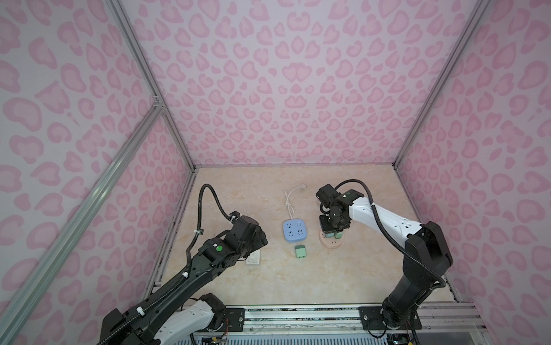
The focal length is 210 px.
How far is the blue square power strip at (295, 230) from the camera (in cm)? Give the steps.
Edge pixels: (293, 219), (297, 240)
Real size ≈ 9.6 cm
Size in the image = √((297 - 293)² + (240 - 219)²) = 21 px
Distance = focal length × real size / size in the image = 210 × 9.6 / 21 = 96.0 cm
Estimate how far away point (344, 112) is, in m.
1.023
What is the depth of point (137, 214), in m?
0.833
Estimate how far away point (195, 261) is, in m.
0.514
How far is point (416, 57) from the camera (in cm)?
84.0
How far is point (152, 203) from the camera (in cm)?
92.6
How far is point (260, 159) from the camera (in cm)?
123.7
